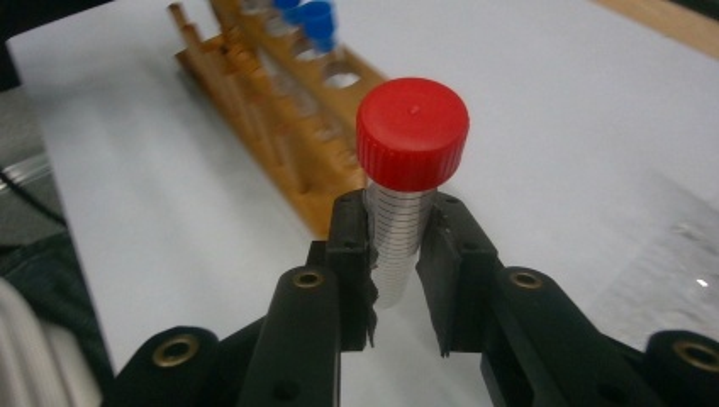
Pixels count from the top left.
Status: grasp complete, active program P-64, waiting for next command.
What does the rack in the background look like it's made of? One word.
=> Wood
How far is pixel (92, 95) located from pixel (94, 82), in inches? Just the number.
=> 0.8
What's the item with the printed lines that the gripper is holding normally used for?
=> Holding liquid or lab samples
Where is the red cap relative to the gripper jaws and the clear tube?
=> The red cap is on top of the clear tube, which is between the gripper jaws.
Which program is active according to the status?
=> P-64
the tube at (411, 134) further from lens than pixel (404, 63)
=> no
